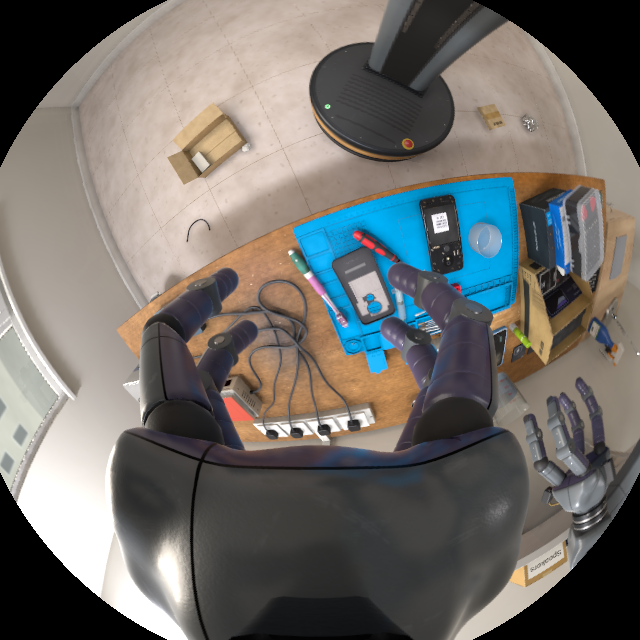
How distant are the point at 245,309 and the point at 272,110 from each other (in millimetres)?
1041

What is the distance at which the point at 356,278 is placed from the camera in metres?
0.37

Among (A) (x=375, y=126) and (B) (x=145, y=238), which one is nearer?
(A) (x=375, y=126)

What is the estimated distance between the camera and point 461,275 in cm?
35.3

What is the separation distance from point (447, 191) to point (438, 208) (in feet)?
0.12

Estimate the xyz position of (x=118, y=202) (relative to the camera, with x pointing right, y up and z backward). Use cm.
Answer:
(-145.1, 84.6, -87.3)

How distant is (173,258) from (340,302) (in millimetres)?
1288

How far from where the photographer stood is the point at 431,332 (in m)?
0.42

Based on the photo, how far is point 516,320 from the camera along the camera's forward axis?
1.306ft

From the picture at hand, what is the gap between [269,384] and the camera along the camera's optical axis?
55.8 centimetres

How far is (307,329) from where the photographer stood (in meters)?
0.43

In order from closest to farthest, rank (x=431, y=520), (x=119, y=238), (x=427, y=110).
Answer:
(x=431, y=520) < (x=427, y=110) < (x=119, y=238)

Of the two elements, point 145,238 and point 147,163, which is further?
point 145,238

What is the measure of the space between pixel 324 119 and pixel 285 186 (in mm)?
420

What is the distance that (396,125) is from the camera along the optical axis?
20.64 inches

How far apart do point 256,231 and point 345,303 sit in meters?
0.87

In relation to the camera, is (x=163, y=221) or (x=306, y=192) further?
(x=163, y=221)

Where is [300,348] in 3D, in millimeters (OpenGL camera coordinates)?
(-41, -60, -446)

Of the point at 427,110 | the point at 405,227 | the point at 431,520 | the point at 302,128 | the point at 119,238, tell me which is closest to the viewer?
the point at 431,520

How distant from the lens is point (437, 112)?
456mm

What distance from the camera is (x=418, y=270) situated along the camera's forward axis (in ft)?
0.40

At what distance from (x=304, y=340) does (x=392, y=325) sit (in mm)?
326

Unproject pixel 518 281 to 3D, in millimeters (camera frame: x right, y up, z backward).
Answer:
(465, 90, -342)
